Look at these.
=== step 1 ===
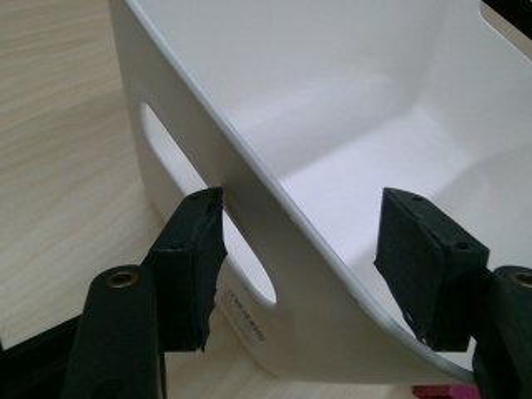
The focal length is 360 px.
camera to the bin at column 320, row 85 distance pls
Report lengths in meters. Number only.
0.286
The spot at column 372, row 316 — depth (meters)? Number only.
0.073
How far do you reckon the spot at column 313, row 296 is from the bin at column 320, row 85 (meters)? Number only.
0.230
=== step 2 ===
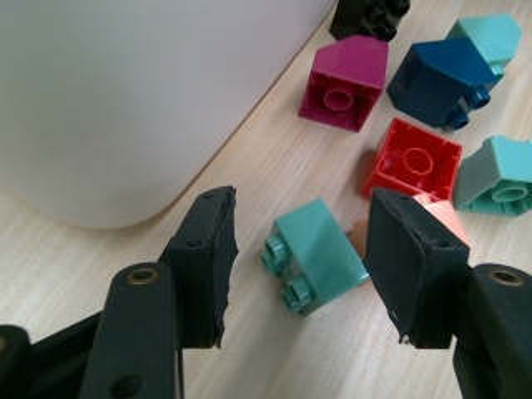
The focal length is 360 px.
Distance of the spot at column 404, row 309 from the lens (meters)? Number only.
0.080
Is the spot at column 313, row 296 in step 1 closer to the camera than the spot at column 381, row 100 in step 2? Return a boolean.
True
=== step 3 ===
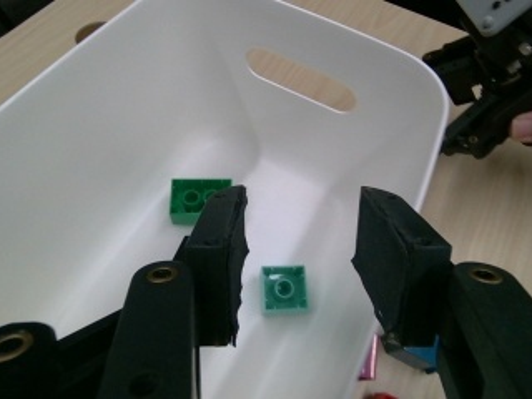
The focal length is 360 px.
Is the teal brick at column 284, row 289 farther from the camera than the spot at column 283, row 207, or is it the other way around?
spot at column 283, row 207
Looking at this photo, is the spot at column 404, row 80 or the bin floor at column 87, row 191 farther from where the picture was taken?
bin floor at column 87, row 191
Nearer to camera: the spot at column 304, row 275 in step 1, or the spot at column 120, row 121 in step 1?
spot at column 304, row 275 in step 1
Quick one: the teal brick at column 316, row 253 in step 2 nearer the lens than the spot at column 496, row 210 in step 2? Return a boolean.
True
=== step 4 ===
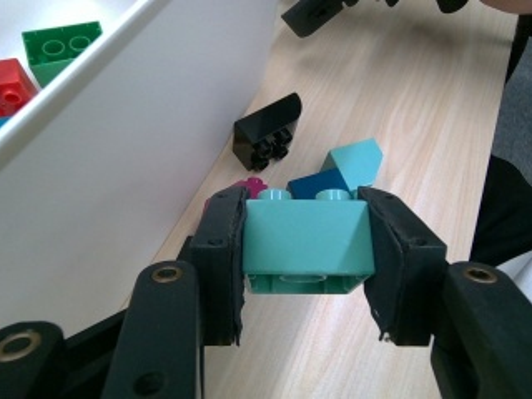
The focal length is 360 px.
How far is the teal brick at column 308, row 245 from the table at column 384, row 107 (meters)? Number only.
0.216
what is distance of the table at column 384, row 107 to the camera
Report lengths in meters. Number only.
0.277
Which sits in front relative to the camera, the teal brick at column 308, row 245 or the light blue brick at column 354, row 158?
teal brick
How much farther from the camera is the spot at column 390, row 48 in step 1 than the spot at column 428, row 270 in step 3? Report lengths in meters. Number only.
0.215
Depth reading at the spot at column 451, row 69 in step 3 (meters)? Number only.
0.285
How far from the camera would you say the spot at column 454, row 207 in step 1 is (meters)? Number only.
0.267
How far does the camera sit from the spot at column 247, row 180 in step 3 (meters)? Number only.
0.319
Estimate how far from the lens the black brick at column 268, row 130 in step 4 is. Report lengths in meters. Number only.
0.216
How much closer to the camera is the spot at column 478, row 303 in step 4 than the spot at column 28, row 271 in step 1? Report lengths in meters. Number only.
0.132
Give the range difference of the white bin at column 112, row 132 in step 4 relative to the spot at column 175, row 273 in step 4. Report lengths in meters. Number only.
0.027
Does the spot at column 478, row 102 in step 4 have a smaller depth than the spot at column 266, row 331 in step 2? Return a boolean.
False
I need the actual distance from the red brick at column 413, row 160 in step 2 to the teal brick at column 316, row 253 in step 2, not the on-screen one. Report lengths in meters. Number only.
0.069
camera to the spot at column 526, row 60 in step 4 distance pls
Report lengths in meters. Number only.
1.282
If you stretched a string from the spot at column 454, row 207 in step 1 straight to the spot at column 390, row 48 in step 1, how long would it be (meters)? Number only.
0.135
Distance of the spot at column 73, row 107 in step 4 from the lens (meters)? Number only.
0.080
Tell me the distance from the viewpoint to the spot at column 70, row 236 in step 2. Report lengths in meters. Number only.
0.143
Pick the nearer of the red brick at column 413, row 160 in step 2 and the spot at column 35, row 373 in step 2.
spot at column 35, row 373 in step 2
